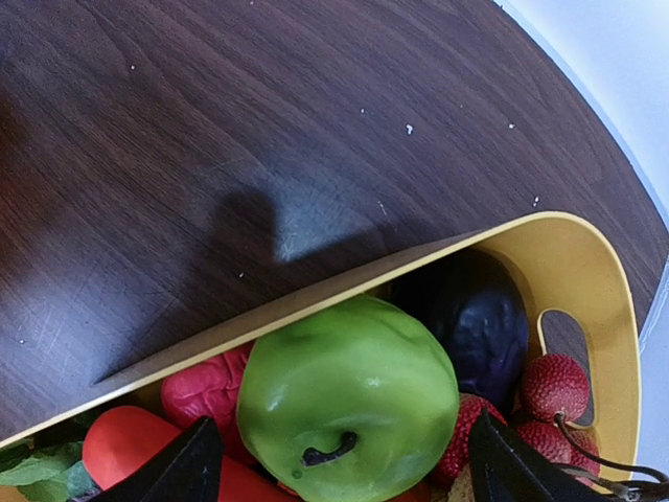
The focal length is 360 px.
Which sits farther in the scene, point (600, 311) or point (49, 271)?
point (49, 271)

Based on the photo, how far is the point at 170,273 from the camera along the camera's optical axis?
0.186m

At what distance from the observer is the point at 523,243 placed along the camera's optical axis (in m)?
0.129

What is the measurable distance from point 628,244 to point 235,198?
1.148ft

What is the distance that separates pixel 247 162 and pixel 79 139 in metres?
0.111

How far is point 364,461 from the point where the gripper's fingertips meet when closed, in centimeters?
1.1

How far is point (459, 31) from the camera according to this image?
0.733 ft

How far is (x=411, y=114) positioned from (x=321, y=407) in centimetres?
18.7

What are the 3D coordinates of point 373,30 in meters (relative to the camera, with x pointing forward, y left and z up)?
(0.209, -0.023, 0.147)

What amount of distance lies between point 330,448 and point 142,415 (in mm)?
83

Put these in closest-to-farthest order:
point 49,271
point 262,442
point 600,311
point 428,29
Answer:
point 262,442 → point 600,311 → point 49,271 → point 428,29

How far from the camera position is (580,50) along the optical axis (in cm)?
24.0

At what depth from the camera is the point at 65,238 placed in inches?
6.71

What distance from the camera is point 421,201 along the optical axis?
0.217 meters

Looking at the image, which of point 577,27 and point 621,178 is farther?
point 621,178

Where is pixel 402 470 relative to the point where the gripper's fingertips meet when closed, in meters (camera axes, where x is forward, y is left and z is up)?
(0.001, -0.018, -0.013)

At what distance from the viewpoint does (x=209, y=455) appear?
83 millimetres

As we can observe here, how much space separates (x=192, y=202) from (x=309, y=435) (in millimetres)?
146

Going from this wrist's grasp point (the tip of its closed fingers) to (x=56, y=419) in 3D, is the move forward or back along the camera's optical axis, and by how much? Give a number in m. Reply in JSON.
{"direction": "back", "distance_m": 0.023}

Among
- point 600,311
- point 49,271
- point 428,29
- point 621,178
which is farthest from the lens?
point 621,178

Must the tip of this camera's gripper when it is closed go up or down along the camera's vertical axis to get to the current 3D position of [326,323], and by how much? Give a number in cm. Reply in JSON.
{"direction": "up", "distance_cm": 3.4}

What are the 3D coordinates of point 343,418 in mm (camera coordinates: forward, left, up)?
(91, -1, -47)

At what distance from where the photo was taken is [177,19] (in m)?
0.181

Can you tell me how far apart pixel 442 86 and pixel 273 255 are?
0.160m

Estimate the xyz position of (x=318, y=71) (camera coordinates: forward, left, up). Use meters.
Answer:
(0.202, 0.013, 0.110)

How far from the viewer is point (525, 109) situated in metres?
0.236
